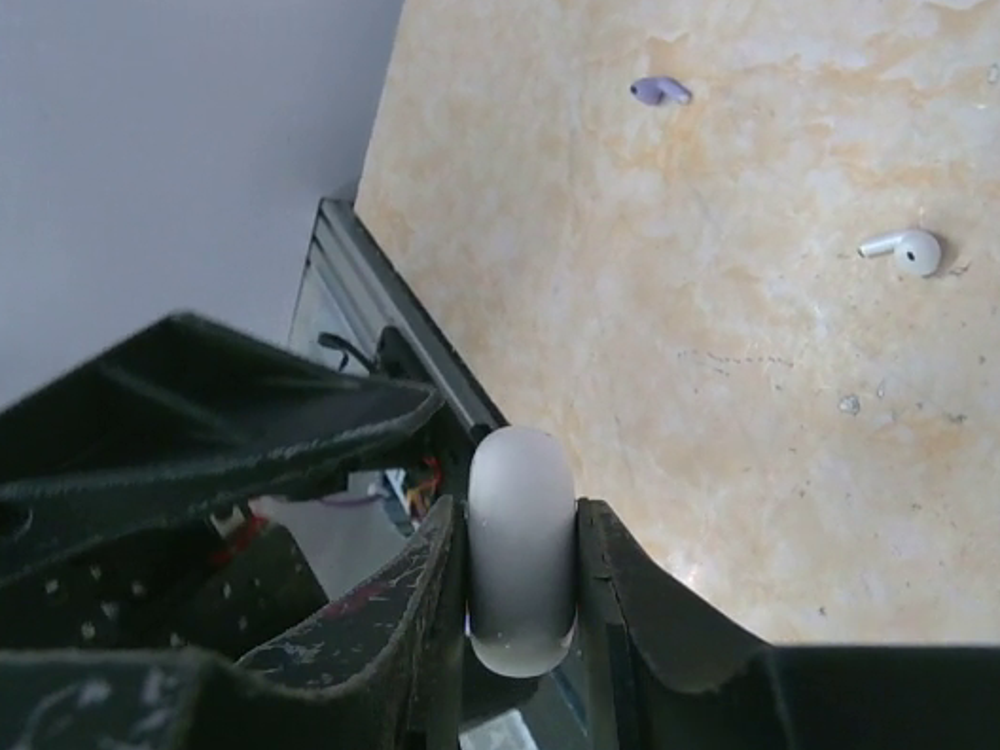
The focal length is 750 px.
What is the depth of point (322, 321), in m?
0.766
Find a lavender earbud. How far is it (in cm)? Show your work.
Pixel: (654, 89)
Opposite edges: (631, 90), (688, 90)
Apparent size = 688 - 631 = 57 px
Real size ~ 2.9 cm
Distance from the camera = focal length * real size / apparent size = 750 * 2.9 / 57 = 38.2 cm
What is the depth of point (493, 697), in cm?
18.5
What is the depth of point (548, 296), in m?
0.467
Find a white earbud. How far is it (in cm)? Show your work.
Pixel: (915, 250)
Opposite edges: (874, 237), (940, 261)
Apparent size = sqrt((940 - 874)**2 + (261 - 237)**2) = 70 px
Real size ~ 2.7 cm
Distance from the camera = focal length * real size / apparent size = 750 * 2.7 / 70 = 28.9 cm
